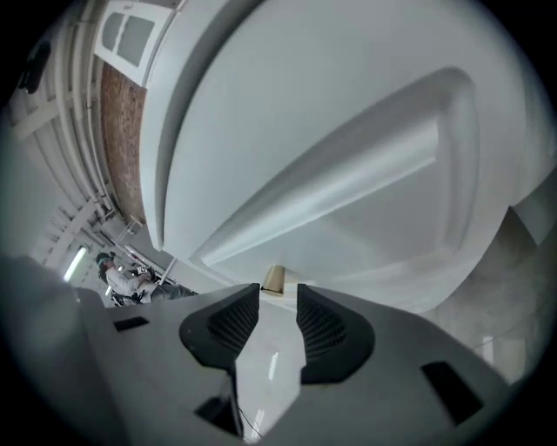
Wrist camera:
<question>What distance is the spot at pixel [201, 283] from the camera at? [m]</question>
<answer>0.729 m</answer>
